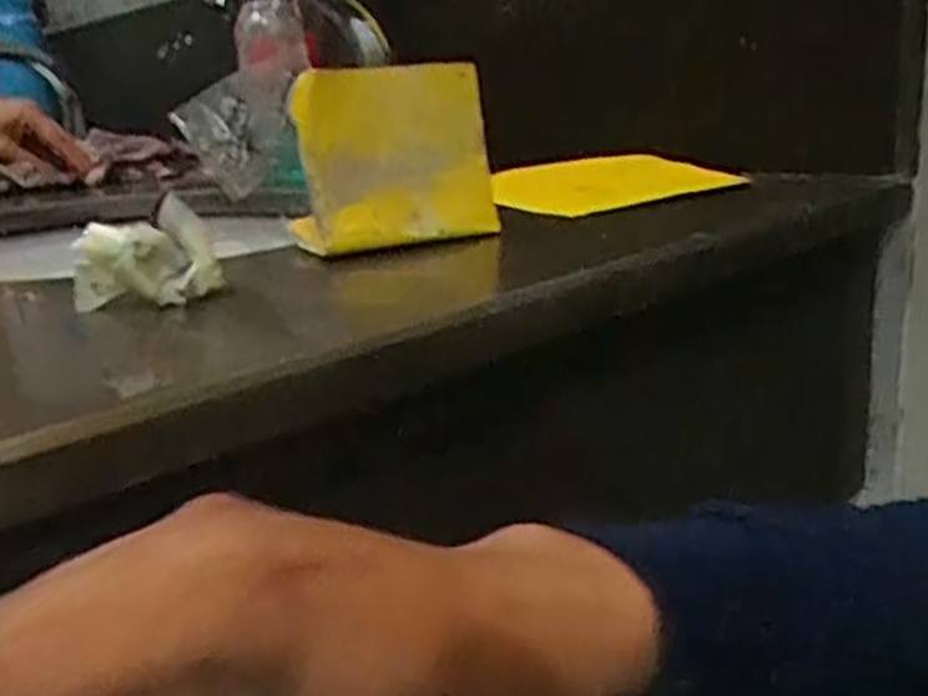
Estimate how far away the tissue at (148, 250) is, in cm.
33.7
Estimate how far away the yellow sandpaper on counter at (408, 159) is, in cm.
40.6
